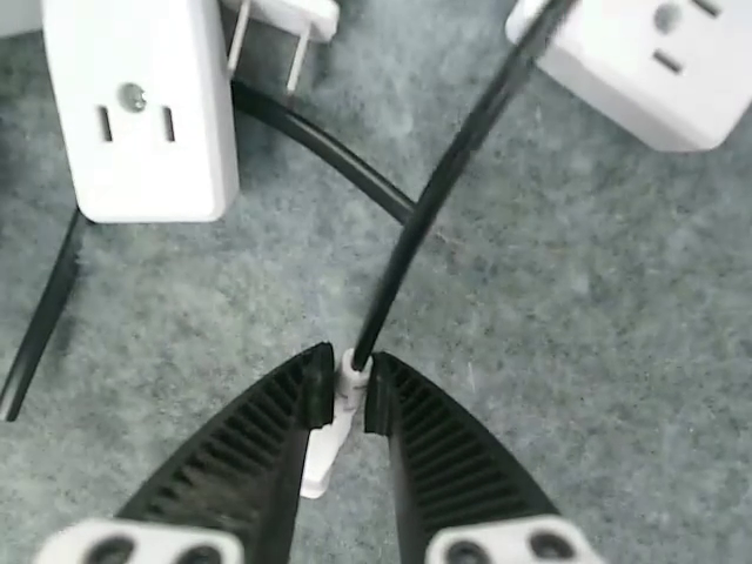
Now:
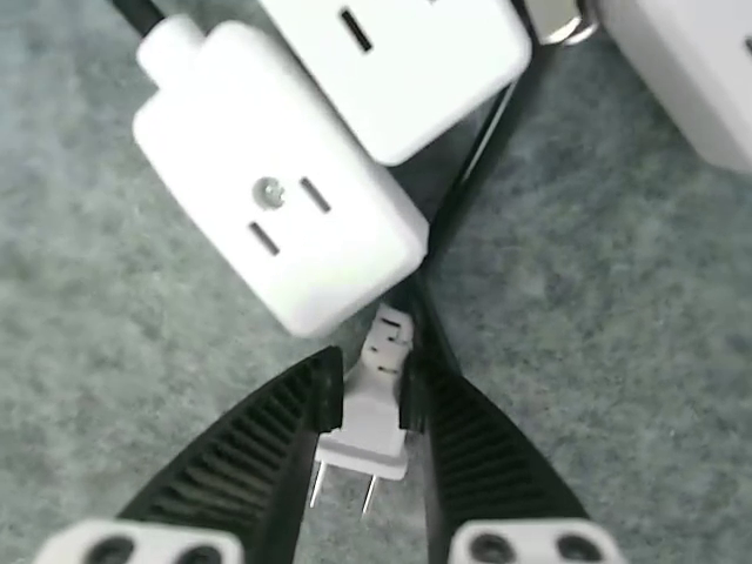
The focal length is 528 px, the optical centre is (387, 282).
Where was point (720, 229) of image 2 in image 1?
[736, 244]
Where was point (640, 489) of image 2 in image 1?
[661, 483]
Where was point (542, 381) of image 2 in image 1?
[579, 372]
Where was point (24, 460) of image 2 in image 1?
[97, 421]
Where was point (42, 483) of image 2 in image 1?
[110, 446]
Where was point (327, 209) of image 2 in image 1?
moved
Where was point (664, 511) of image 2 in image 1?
[682, 508]
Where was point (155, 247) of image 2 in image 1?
[256, 227]
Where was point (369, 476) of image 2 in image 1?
hidden
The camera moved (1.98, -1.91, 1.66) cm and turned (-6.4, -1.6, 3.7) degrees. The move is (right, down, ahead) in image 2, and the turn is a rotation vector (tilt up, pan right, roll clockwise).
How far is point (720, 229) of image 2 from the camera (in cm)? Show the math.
In image 1: (736, 244)
Lens distortion: small
Corrected for the turn = (736, 244) rotated by (6.4, 1.6, -3.7) degrees = (759, 159)
Parallax in y = 159 - 229 = -70 px
Pixels from centre = 159 - 282 = -123 px
Depth = (focal length · move down - pixels from centre · move ahead) / parallax = (528 · (-1.91) - (-123) · 1.66) / (-70) = (-1008.48 - (-204.18)) / (-70) = -804.3 / (-70) = 11.5 cm
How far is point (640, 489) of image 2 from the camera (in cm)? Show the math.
In image 1: (661, 483)
Lens distortion: small
Corrected for the turn = (661, 483) rotated by (6.4, 1.6, -3.7) degrees = (681, 403)
Parallax in y = 403 - 489 = -86 px
Pixels from centre = 403 - 282 = 121 px
Depth = (focal length · move down - pixels from centre · move ahead) / parallax = (528 · (-1.91) - 121 · 1.66) / (-86) = (-1008.48 - 200.86) / (-86) = -1209.34 / (-86) = 14.1 cm
